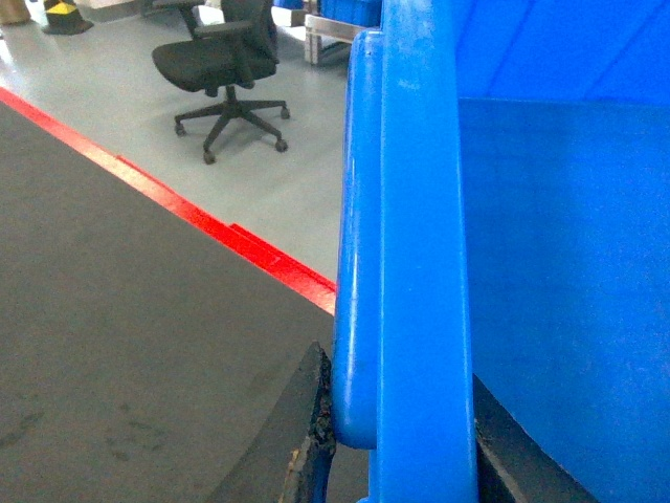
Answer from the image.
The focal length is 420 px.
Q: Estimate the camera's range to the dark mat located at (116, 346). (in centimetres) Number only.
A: 42.8
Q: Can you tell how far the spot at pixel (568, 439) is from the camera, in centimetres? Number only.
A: 21.4
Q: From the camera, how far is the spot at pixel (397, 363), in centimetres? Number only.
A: 6.8
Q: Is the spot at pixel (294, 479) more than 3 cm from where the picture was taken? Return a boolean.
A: true
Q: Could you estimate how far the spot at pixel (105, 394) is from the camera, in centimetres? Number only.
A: 38.8
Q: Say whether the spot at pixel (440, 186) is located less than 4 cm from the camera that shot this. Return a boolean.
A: false
